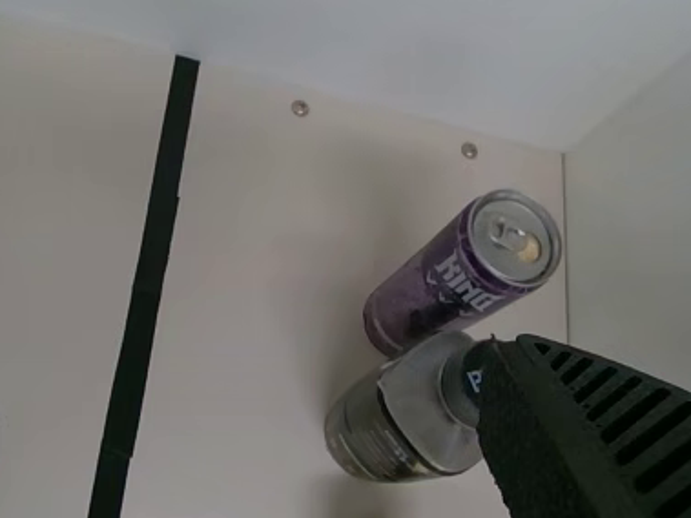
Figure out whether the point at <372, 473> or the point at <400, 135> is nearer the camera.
point at <372, 473>
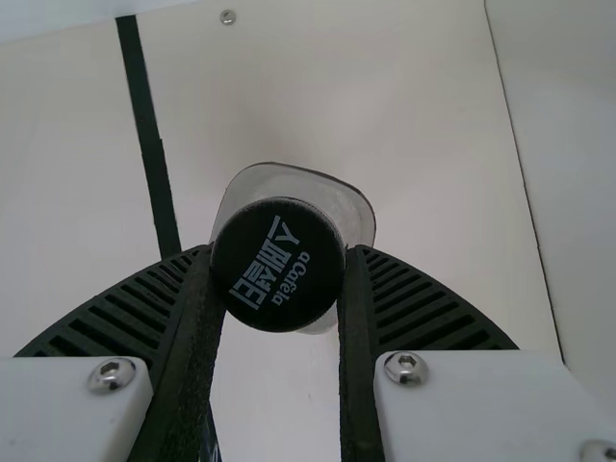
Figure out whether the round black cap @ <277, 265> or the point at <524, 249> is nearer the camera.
round black cap @ <277, 265>
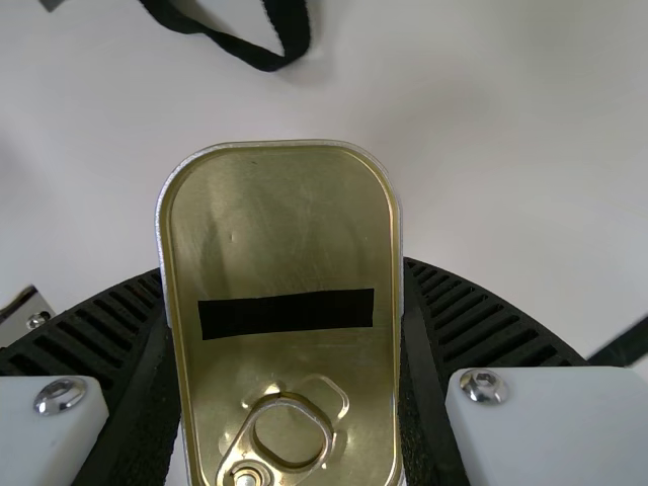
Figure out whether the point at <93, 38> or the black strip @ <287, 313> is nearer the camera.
black strip @ <287, 313>
